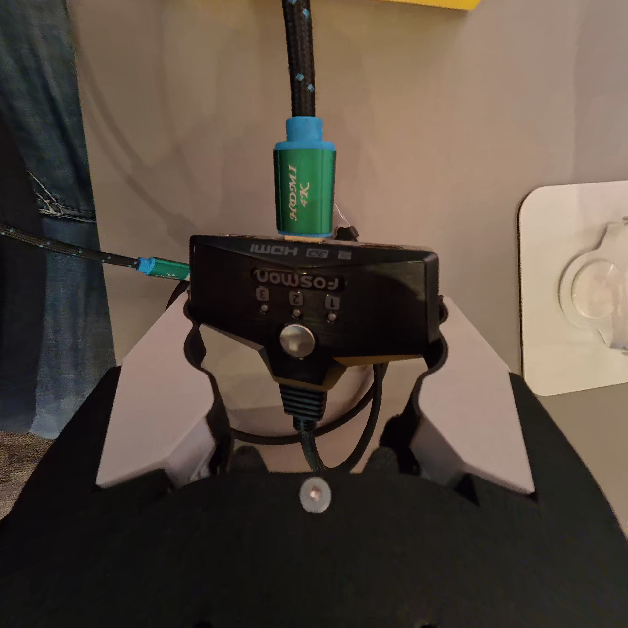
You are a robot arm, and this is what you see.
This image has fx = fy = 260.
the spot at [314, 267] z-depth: 94 mm
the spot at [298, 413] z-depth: 121 mm
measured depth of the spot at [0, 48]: 215 mm
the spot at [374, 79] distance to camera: 247 mm
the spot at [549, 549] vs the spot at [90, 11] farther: the spot at [90, 11]
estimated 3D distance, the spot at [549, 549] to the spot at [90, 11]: 399 mm
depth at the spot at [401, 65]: 249 mm
